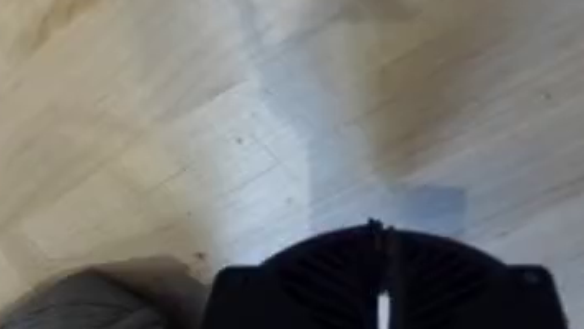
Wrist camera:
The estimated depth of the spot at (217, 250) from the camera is 9.6 in.
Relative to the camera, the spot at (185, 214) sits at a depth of 9.5 in.
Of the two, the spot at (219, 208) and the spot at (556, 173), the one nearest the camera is the spot at (556, 173).
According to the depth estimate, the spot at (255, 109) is 8.6 in from the camera.
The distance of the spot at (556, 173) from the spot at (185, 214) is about 5.5 in.
